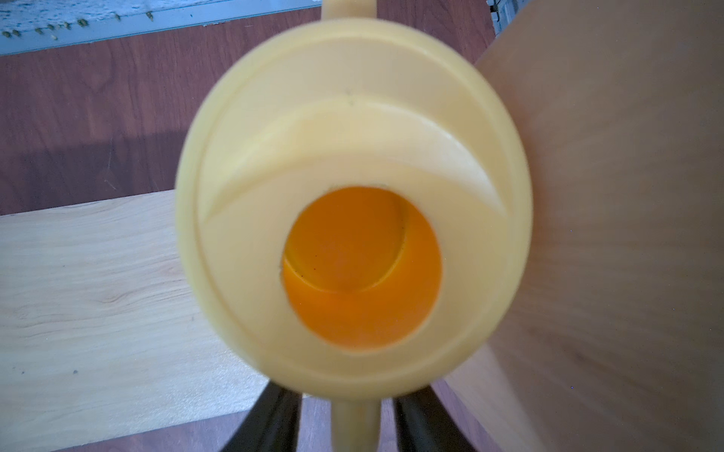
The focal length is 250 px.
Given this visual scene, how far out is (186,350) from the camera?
17.4 cm

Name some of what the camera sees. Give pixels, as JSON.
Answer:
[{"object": "thin handle", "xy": [355, 428]}]

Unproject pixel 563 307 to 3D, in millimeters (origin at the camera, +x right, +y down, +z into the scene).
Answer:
(57, 21, 67)

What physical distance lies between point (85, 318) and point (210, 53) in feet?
0.835

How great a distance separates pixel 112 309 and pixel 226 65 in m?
0.237

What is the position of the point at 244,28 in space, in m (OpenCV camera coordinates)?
(-0.114, -0.198, 0.277)

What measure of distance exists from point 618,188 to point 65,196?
396mm

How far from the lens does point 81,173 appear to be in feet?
0.845

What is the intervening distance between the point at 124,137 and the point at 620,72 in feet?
1.181

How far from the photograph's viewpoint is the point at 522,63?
6.7 centimetres

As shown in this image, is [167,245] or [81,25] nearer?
[167,245]

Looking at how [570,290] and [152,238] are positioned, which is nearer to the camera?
[570,290]

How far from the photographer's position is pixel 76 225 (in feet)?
0.574

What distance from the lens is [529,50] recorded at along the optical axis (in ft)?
0.210

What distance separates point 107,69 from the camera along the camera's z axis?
0.876ft

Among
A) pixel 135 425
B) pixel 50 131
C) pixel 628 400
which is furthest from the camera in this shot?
pixel 50 131

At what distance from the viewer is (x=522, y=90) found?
0.068 m

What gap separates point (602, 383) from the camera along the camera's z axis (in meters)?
0.060
